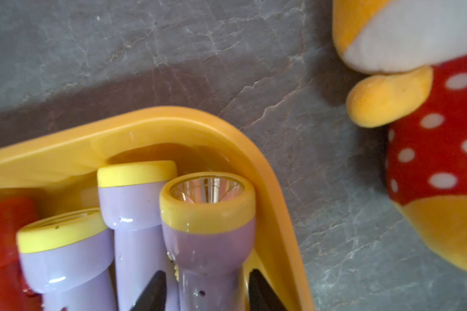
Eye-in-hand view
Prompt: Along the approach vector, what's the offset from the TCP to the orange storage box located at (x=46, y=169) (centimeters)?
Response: 2.9

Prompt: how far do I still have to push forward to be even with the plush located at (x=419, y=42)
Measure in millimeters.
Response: 55

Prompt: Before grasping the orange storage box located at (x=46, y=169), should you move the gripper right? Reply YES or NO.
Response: NO

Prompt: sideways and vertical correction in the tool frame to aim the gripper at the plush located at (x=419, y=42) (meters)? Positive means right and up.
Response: 0.108, 0.097

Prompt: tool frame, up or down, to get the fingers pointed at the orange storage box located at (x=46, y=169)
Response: up

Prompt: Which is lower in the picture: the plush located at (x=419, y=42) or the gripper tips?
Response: the gripper tips

